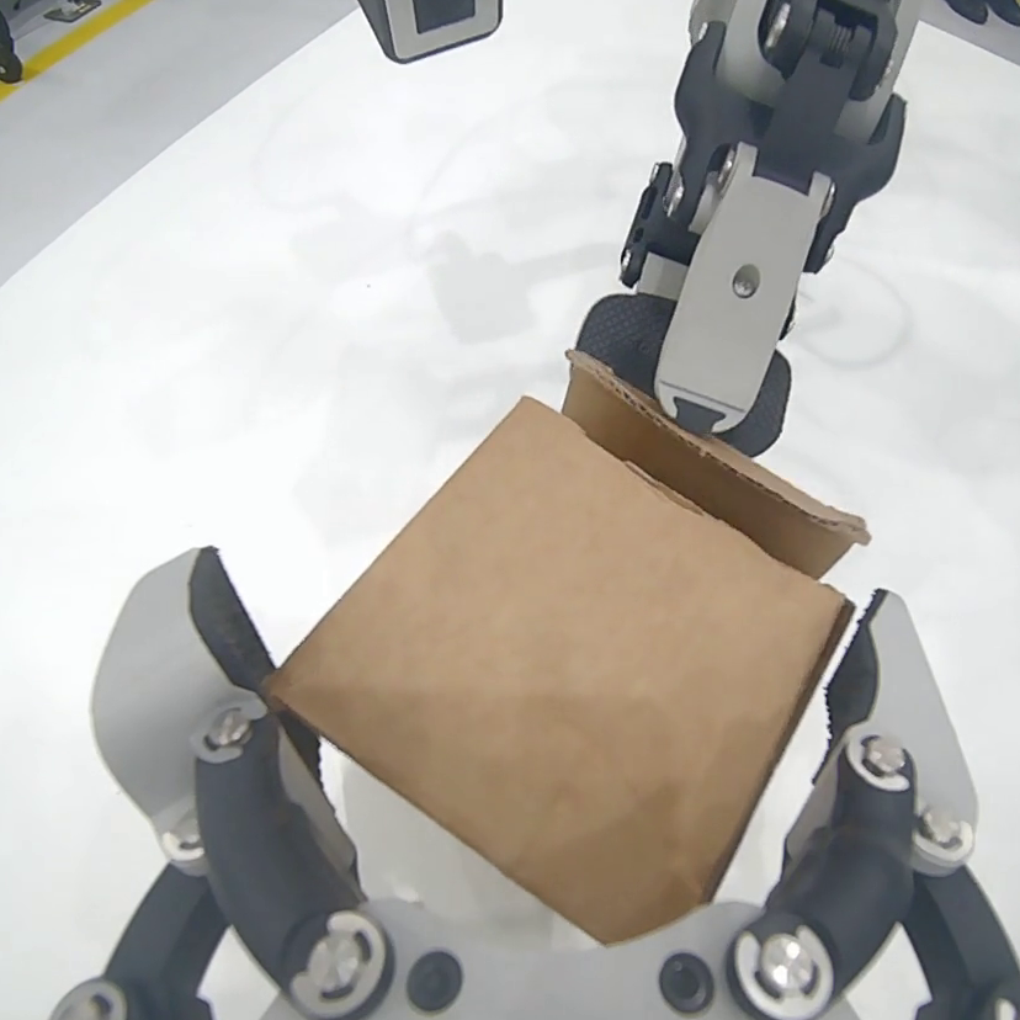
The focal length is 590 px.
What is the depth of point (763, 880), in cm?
16.8
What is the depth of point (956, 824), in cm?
7.9
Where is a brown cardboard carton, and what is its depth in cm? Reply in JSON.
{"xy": [584, 658], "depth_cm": 10.3}
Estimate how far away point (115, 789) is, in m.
0.158
